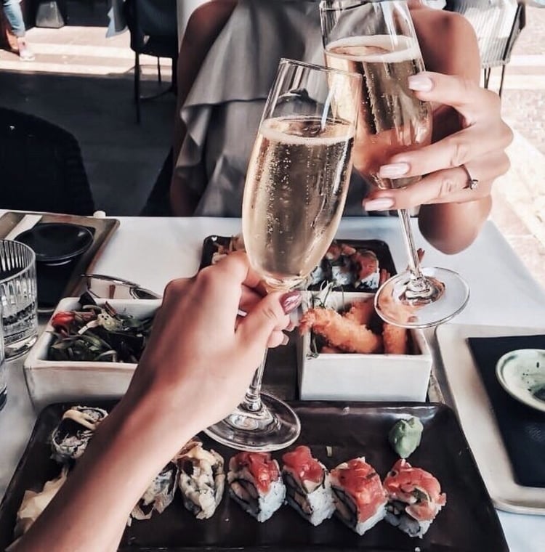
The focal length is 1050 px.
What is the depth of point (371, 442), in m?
0.79
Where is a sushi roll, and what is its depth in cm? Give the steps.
Location: (412, 498)
Edge pixels: (402, 459), (421, 537)
Apparent size = sqrt((421 - 402)**2 + (537 - 459)**2) = 80 px
Physical size ~ 5.6 cm
Distance from the camera = focal length * physical size / apparent size = 1050 * 5.6 / 80 = 73.5 cm
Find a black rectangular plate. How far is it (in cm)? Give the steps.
Location: (356, 244)
Edge pixels: (203, 250), (392, 258)
Apparent size = sqrt((392 - 203)**2 + (258 - 250)**2) = 189 px
Physical size ~ 18.6 cm
Distance from the camera = focal length * physical size / apparent size = 1050 * 18.6 / 189 = 103.3 cm
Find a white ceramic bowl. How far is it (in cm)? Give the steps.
Location: (80, 372)
Edge pixels: (30, 397), (160, 304)
Apparent size = sqrt((160 - 30)**2 + (397 - 304)**2) = 160 px
Physical size ~ 12.1 cm
Distance from the camera = focal length * physical size / apparent size = 1050 * 12.1 / 160 = 79.4 cm
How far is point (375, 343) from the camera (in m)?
0.84
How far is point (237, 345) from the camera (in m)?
0.66
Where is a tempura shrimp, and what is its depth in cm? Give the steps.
Location: (341, 331)
Edge pixels: (302, 315), (381, 348)
Apparent size = sqrt((381 - 302)**2 + (348 - 315)**2) = 86 px
Physical size ~ 6.8 cm
Distance from the camera = focal length * physical size / apparent size = 1050 * 6.8 / 86 = 83.0 cm
